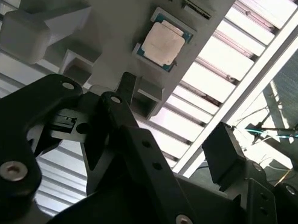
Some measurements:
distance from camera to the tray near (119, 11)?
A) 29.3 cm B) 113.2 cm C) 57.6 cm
A) 29.3 cm
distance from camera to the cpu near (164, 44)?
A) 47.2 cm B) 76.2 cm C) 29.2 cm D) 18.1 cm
C) 29.2 cm
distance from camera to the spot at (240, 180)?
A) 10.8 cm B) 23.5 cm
A) 10.8 cm
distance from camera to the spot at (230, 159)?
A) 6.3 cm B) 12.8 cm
B) 12.8 cm
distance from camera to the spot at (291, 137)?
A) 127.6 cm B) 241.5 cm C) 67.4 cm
A) 127.6 cm
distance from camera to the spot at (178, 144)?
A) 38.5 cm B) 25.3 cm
A) 38.5 cm
